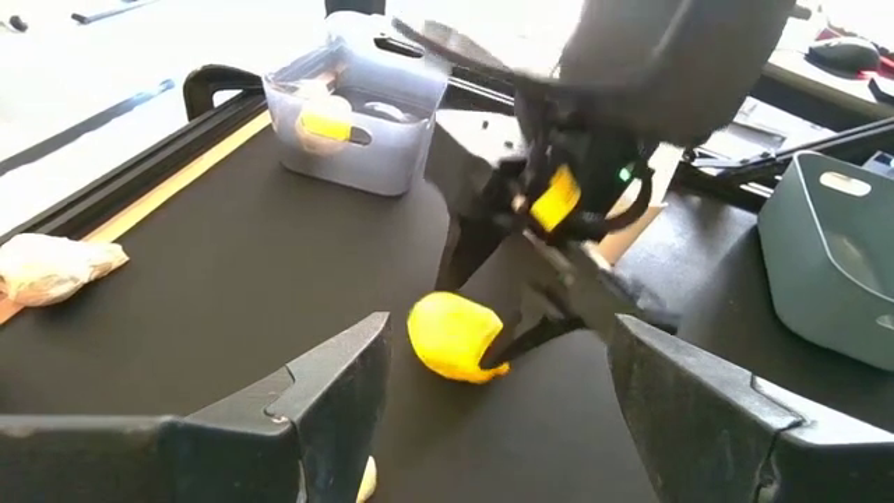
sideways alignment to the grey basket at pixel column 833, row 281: 27.8 centimeters to the right
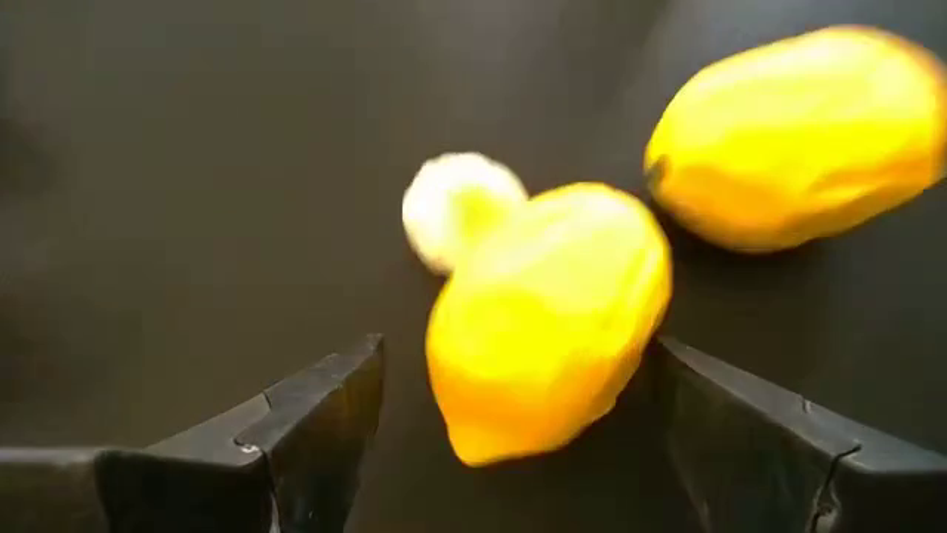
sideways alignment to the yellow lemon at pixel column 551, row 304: 0.4 centimeters to the right
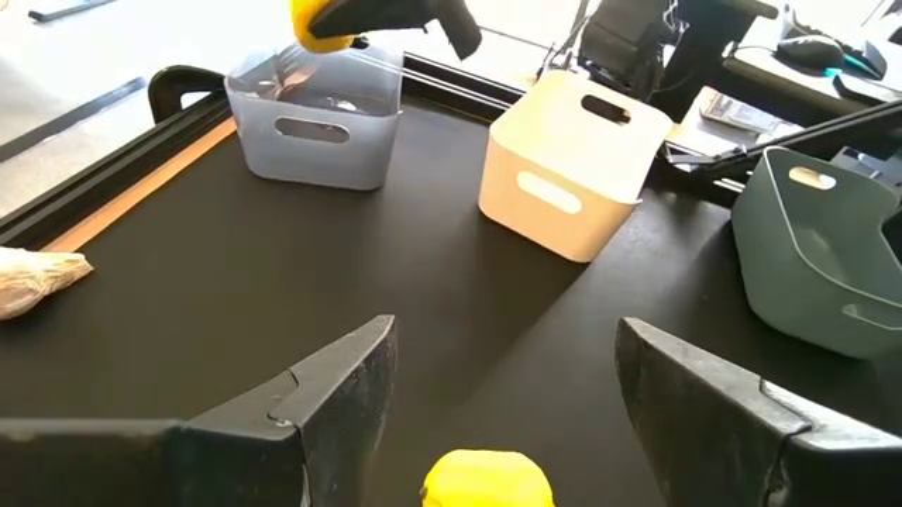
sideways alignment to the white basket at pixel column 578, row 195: 8.6 centimeters to the right
